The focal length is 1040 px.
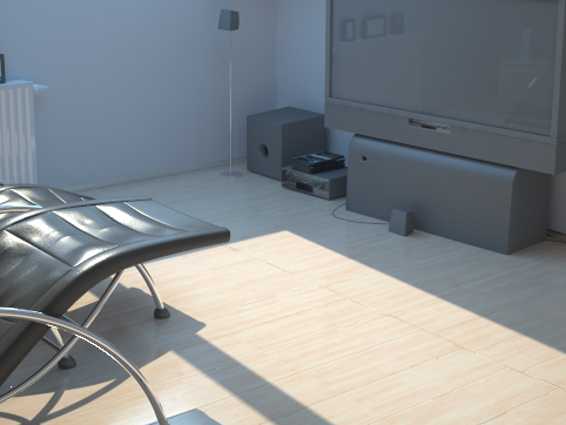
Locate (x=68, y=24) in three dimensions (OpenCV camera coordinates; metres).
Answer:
(-1.38, -1.22, 6.66)

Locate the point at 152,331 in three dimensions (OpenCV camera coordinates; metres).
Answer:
(-0.59, 0.53, 4.73)

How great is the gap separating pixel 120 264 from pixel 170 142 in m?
3.88

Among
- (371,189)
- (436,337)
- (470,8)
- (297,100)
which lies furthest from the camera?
(297,100)

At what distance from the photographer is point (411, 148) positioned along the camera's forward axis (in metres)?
6.18

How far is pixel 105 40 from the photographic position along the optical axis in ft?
22.5

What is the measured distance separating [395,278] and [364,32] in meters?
1.68

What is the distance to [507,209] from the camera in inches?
225

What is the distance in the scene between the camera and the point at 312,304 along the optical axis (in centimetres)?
505

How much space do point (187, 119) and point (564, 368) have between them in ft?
12.4

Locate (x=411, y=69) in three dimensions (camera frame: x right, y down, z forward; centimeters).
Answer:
(75, -84, 606)

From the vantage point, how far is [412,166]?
20.1 feet

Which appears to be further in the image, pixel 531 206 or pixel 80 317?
pixel 531 206

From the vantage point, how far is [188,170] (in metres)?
7.52

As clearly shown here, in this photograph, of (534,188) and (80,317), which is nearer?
(80,317)

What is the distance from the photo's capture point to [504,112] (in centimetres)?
565

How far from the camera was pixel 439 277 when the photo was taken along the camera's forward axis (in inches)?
213

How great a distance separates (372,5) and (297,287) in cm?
191

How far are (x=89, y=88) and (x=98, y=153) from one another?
45 cm

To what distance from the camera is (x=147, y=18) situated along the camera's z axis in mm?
7020

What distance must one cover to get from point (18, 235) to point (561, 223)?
3349mm

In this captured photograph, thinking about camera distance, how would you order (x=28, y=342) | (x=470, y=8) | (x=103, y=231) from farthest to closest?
(x=470, y=8)
(x=103, y=231)
(x=28, y=342)

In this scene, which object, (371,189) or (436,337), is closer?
(436,337)
